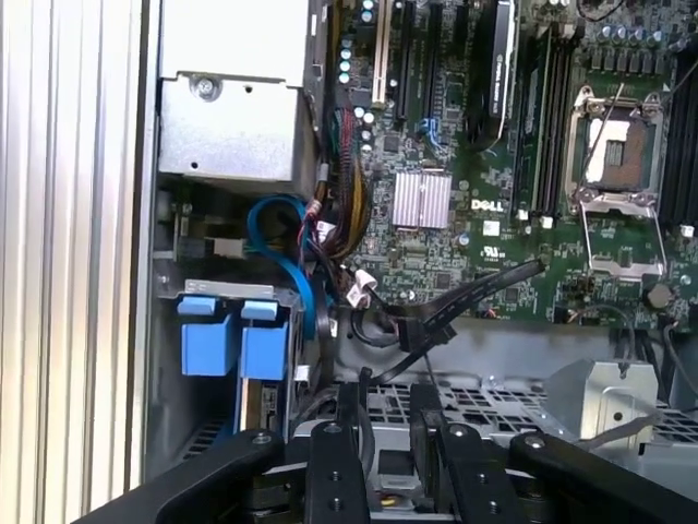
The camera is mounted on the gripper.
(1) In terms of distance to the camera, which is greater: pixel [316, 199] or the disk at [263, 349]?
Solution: Pixel [316, 199]
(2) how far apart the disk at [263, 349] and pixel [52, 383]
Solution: 27.0 centimeters
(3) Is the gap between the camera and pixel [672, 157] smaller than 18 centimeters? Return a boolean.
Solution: False
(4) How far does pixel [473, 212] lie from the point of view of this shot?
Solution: 34.7 centimeters
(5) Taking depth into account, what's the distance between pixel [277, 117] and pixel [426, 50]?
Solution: 19.3 centimeters
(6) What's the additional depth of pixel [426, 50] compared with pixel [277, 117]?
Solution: 13.6 centimeters
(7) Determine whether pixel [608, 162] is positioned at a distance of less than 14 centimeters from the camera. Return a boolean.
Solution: False
